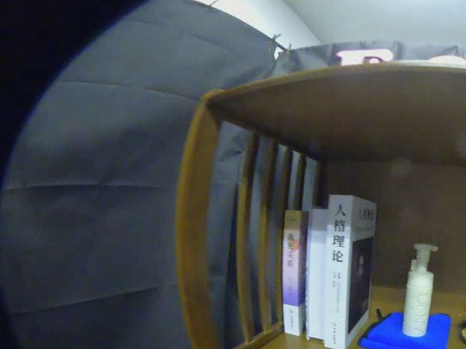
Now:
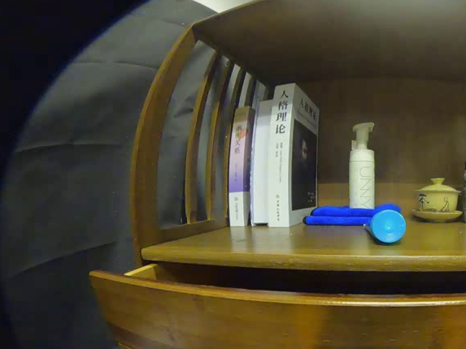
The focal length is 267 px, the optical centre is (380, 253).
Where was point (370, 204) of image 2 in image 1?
[423, 327]
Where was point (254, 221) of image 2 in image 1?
[309, 335]
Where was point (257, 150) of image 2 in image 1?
[312, 269]
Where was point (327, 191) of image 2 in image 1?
[379, 294]
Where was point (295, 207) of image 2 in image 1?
[350, 327]
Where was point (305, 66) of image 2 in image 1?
[359, 149]
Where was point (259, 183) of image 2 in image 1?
[315, 304]
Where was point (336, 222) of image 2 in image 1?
out of view
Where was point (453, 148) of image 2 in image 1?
out of view
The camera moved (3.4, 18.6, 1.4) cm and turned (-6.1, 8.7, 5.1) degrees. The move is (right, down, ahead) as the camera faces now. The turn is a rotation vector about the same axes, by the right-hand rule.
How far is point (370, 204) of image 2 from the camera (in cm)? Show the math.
Match in image 1: (423, 327)
Lens distortion: too large to triangulate
Depth by eye ~ 43.7 cm
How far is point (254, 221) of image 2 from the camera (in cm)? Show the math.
Match in image 1: (309, 335)
Lens distortion: too large to triangulate
Depth by eye ~ 39.1 cm
